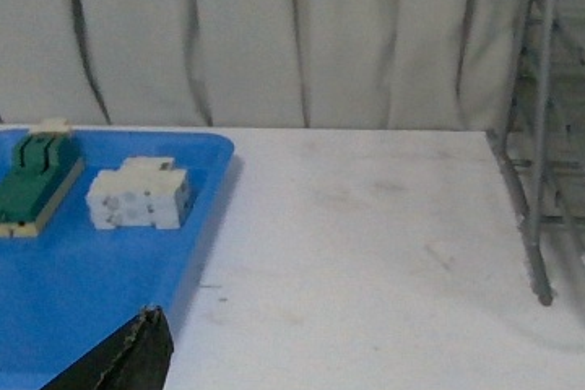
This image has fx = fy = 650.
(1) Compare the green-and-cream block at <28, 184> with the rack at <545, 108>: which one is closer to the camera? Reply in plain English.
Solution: In this photo, of the green-and-cream block at <28, 184> and the rack at <545, 108>, the one closer to the camera is the rack.
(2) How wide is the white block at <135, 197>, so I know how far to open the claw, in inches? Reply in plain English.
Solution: A gripper closing on the white block at <135, 197> needs an opening of about 3.4 inches.
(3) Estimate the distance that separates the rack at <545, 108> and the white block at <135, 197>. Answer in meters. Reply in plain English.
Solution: The distance separating the rack at <545, 108> and the white block at <135, 197> is roughly 0.353 meters.
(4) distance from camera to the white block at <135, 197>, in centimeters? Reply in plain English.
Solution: Looking through the camera, the white block at <135, 197> is about 56.5 centimeters away.
